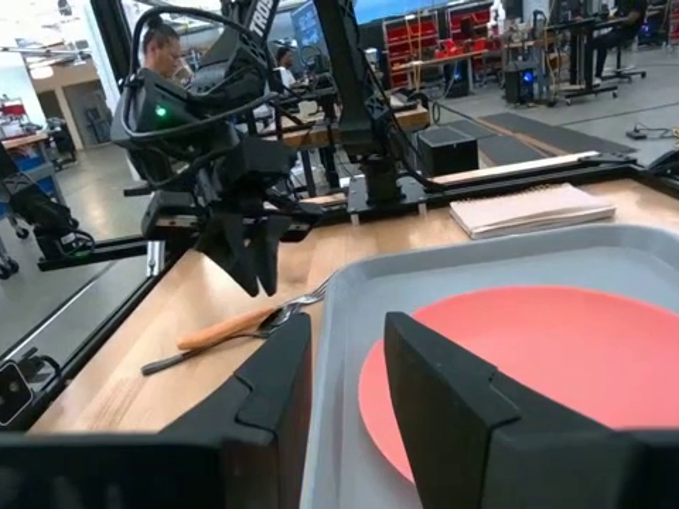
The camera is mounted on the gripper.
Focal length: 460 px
In a straight line, how far is the handle at (210, 337) from the fingertips? Tell me briefly. -> Estimated at 396 millimeters.
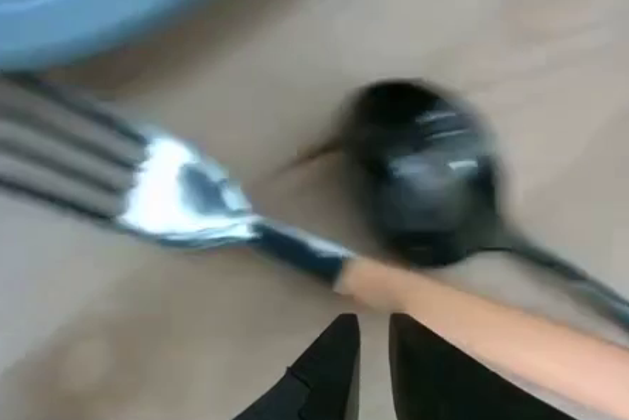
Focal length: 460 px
In a straight line, how far is the dark spoon from the fingertips? Tell me briefly. -> Estimated at 47 millimeters.
